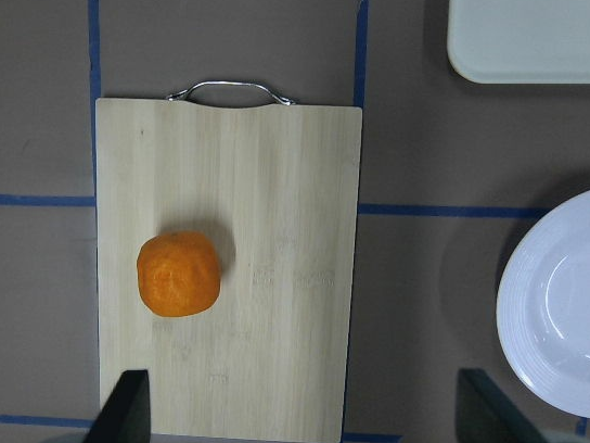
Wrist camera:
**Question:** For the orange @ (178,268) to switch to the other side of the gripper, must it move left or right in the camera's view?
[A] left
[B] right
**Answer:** [B]

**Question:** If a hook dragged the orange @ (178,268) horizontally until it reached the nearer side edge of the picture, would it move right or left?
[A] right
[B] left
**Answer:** [B]

